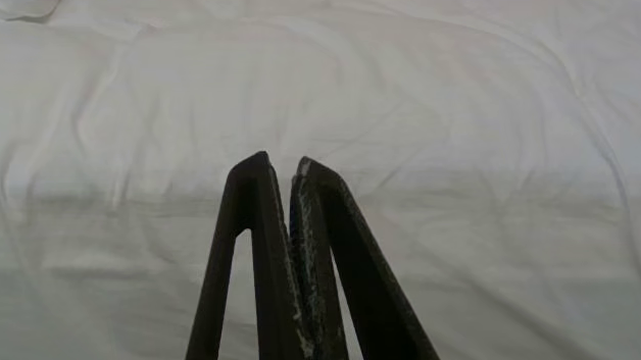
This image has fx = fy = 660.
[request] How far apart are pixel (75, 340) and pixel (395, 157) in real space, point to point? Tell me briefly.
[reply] roughly 236 mm
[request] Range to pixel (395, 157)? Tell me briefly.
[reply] Maybe 392 mm.
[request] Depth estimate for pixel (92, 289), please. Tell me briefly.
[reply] The camera is 397 mm from pixel (92, 289).
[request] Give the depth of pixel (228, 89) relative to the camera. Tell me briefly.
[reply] 412 mm, roughly.
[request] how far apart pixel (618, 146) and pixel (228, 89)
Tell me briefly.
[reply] Straight line: 236 mm.
